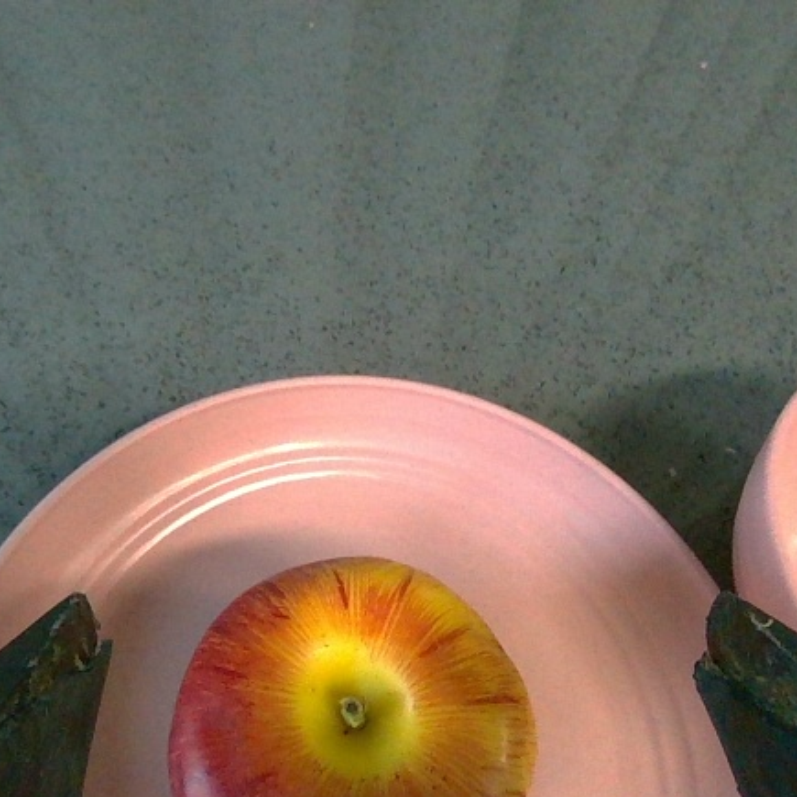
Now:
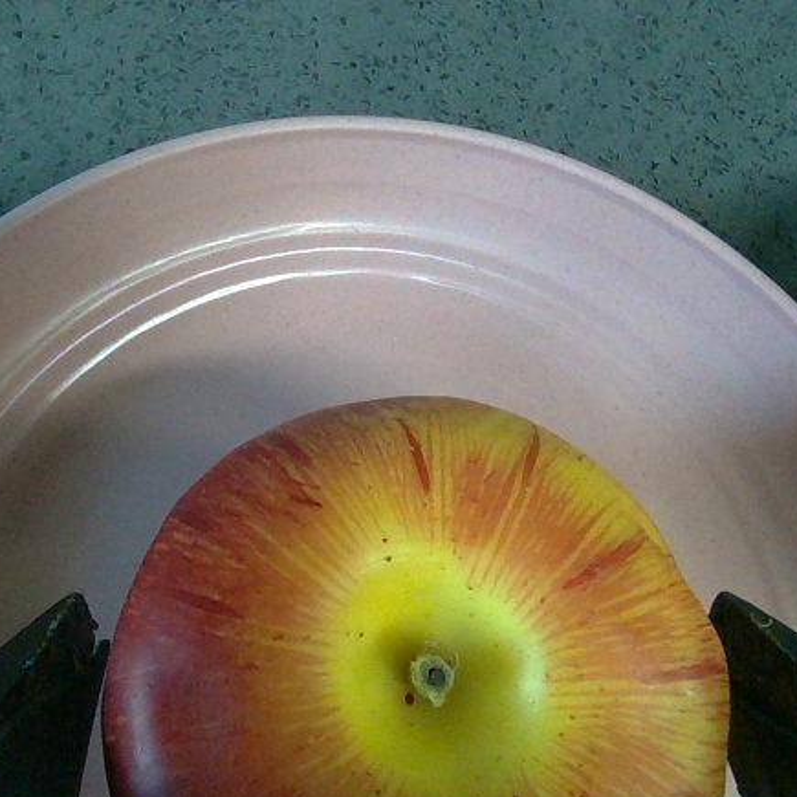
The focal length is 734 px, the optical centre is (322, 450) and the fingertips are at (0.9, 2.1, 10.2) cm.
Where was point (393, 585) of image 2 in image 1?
[331, 660]
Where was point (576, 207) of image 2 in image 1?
[473, 425]
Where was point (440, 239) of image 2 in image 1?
[384, 449]
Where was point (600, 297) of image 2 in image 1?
[498, 482]
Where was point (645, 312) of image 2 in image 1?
[529, 491]
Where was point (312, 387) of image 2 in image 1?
[295, 552]
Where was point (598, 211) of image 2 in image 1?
[487, 427]
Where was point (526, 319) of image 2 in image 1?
[448, 499]
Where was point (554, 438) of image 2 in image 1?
[424, 576]
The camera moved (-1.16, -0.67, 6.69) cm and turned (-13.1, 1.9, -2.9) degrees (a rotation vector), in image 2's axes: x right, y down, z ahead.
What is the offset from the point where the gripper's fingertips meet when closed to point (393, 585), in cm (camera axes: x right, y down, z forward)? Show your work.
In image 1: (331, 660)
Lens distortion: small
With the camera's turn undone = (331, 660) rotated by (13.1, -1.9, 2.9) degrees = (301, 486)
Disparity in y = 486 − 585 = -99 px
Pixels from centre = 486 − 450 = 36 px
Depth = (focal length × move down − pixels from centre × move ahead) ÷ disparity = (734 × (-0.67) − 36 × 6.69) ÷ (-99) = (-491.78 − 240.84) ÷ (-99) = -732.62 ÷ (-99) = 7.4 cm
Right of the camera = (x − centre x) × depth ÷ focal length = (393 − 322) × 7.4 ÷ 734 = 0.7 cm
Down from the camera = (y − centre y) × depth ÷ focal length = (585 − 450) × 7.4 ÷ 734 = 1.4 cm
From the fingertips = (right, down, depth) − fingertips = (0.7, 1.4, 7.4) − (0.9, 2.1, 10.2) = (-0.2, -0.7, -2.8) cm
Would the fingertips close on that exact spot? no
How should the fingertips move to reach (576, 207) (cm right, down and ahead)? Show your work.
In image 1: (473, 425)
Lens distortion: small
With the camera's turn undone = (473, 425) rotated by (13.1, -1.9, 2.9) degrees = (458, 261)
Disparity in x = 458 − 576 = -118 px
Pixels from centre = 458 − 322 = 136 px
Depth = (focal length × move right − pixels from centre × move ahead) ÷ disparity = (734 × (-1.16) − 136 × 6.69) ÷ (-118) = (-851.44 − 909.84) ÷ (-118) = -1761.28 ÷ (-118) = 14.9 cm
Right of the camera = (x − centre x) × depth ÷ focal length = (576 − 322) × 14.9 ÷ 734 = 5.2 cm
Down from the camera = (y − centre y) × depth ÷ focal length = (207 − 450) × 14.9 ÷ 734 = -4.9 cm
From the fingertips = (right, down, depth) − fingertips = (5.2, -4.9, 14.9) − (0.9, 2.1, 10.2) = (4.3, -7.0, 4.7) cm
Would the fingertips close on that exact spot? no
